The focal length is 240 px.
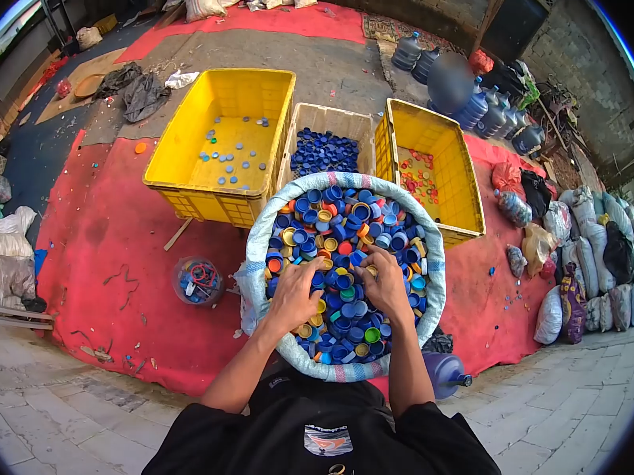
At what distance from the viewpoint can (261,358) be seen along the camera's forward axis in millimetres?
353

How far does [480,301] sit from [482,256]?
0.348 metres

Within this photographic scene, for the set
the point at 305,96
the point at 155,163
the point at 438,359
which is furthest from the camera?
the point at 305,96

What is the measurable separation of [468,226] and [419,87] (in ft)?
6.739

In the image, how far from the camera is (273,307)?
0.389 metres

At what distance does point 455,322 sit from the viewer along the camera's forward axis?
142.0cm

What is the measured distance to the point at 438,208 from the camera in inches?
46.25

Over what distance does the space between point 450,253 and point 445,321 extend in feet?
1.583

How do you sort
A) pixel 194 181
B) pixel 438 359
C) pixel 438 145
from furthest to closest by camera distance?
pixel 438 145, pixel 438 359, pixel 194 181

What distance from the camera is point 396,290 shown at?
1.281 feet

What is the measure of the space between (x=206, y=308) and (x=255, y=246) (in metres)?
1.060

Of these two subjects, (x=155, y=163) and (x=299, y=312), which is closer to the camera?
(x=299, y=312)

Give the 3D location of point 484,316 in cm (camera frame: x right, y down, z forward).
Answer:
(129.7, 60.0, 147.1)

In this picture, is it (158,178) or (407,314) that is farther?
(158,178)

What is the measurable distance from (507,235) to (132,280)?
116.62 inches

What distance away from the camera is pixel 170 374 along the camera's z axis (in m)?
1.136

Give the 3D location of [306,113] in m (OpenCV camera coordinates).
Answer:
(-0.043, -0.569, 1.010)

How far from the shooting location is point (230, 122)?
3.527 feet

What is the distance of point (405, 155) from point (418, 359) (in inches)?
46.47

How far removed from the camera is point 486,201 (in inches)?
73.15

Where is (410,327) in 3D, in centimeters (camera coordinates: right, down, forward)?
(16.0, 15.2, 37.2)

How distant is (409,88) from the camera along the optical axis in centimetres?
209.7

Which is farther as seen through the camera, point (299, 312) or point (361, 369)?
point (361, 369)
